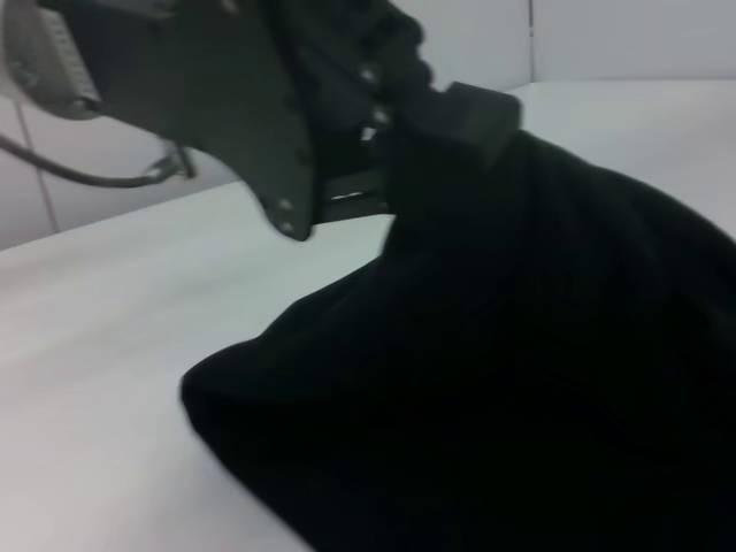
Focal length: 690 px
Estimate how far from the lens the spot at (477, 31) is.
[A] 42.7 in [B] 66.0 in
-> A
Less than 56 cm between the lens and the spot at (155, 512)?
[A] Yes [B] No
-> A
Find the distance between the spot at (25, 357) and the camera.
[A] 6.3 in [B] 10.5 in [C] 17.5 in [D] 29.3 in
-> C
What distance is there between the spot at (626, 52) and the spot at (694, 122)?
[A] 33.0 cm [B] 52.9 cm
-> A
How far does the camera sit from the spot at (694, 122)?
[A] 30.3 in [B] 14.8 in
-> A
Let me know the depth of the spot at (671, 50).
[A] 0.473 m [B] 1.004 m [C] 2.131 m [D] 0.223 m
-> B
